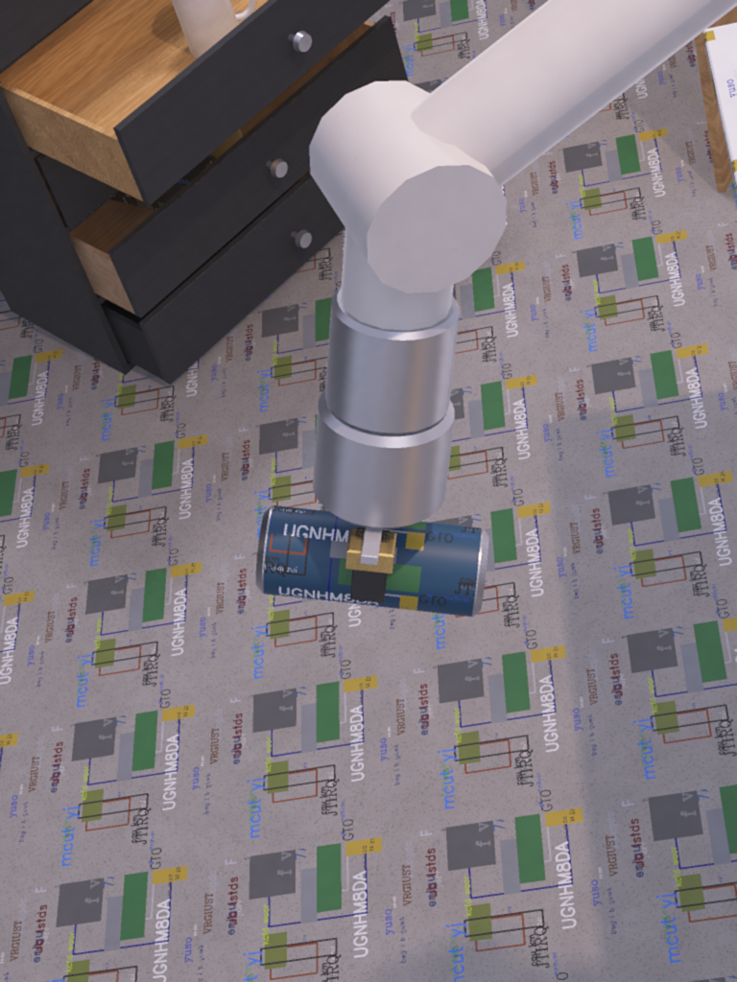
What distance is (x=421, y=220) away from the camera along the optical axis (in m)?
1.04

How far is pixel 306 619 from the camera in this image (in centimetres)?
271.2

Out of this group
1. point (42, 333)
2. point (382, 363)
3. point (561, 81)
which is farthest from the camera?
point (42, 333)

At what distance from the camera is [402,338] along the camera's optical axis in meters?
1.09

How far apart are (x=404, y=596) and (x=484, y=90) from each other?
0.31 m

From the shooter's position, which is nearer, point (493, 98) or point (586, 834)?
point (493, 98)

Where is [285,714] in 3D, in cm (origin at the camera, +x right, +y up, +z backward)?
(-10.6, -28.5, -261.6)

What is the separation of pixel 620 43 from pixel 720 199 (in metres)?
2.08

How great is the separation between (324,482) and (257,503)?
1.71 m

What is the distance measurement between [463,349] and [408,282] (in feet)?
6.29

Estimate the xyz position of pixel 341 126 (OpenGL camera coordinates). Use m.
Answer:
(-0.014, 0.190, -1.070)

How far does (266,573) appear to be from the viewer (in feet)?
3.95

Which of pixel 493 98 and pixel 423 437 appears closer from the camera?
pixel 493 98

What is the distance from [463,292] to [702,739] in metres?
0.89

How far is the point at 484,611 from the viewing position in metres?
2.65

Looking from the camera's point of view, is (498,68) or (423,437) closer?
(498,68)

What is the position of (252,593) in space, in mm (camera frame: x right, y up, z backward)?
(-155, -137, -2764)

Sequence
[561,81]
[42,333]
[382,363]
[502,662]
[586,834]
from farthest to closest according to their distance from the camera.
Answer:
[42,333] → [502,662] → [586,834] → [382,363] → [561,81]

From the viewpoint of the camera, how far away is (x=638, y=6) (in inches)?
40.12

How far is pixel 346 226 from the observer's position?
1.06m

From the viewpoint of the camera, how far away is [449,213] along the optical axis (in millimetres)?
1045

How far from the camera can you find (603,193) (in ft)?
10.27

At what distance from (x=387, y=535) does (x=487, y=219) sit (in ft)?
0.68
